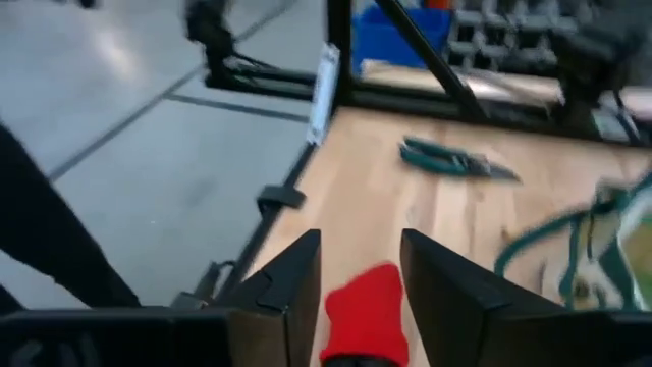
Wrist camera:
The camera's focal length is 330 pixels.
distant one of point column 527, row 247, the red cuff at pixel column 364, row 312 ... Point column 527, row 247.
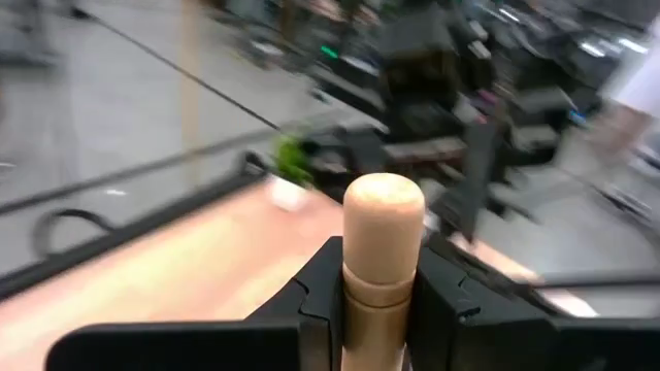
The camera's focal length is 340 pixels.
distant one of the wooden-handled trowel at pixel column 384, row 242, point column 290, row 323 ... The wooden-handled trowel at pixel column 384, row 242.
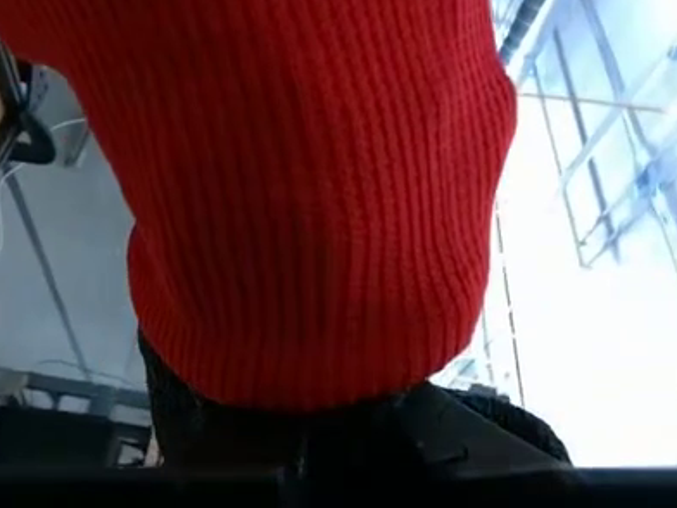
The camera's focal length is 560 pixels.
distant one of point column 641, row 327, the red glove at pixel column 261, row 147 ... Point column 641, row 327.
